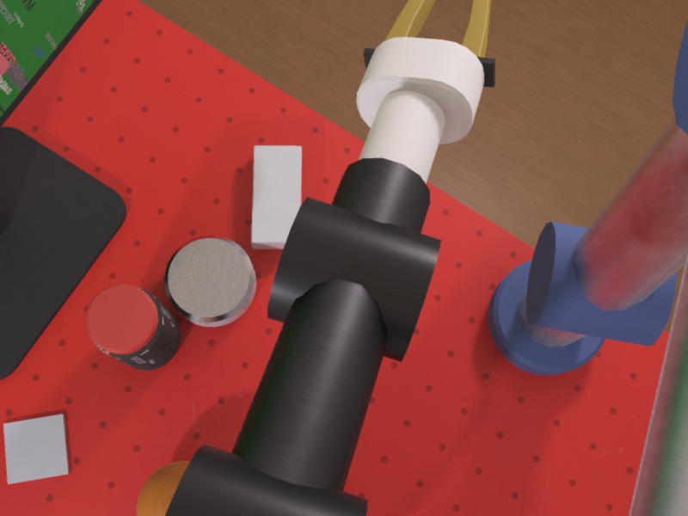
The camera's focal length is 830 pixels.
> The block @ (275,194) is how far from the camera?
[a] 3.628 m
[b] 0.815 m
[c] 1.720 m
[b]
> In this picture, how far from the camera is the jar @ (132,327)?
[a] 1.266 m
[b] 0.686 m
[b]
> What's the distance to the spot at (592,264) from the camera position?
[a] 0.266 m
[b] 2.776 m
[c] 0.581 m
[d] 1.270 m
[c]
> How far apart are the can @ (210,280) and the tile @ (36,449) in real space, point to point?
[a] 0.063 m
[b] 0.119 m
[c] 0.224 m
[c]
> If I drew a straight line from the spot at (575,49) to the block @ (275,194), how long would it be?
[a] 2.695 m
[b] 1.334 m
[b]
